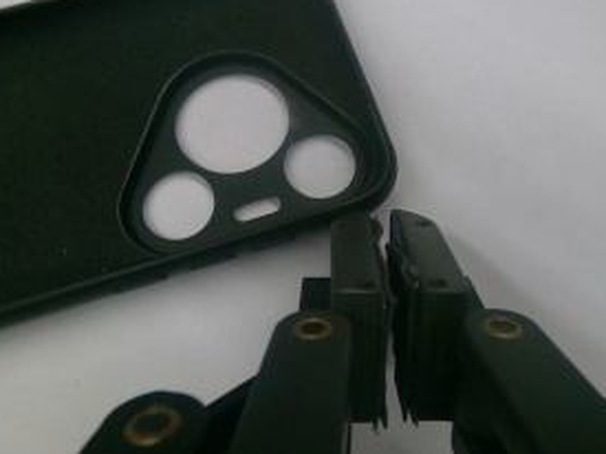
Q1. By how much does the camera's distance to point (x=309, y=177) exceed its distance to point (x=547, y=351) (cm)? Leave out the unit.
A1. 5

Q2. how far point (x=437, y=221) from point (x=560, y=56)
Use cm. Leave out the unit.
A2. 6

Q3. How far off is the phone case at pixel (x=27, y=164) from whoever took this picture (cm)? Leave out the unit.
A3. 11

